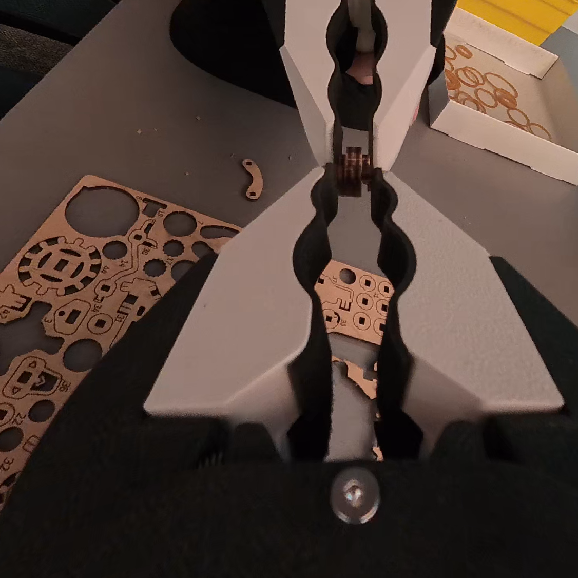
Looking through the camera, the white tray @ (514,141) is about 32.0 cm away.
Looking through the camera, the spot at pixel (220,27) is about 28.9 cm away.
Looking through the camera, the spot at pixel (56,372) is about 19.0 cm away.
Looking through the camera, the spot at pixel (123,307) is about 20.6 cm away.
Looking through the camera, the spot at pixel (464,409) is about 6.6 cm away.
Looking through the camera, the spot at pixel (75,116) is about 24.4 cm away.
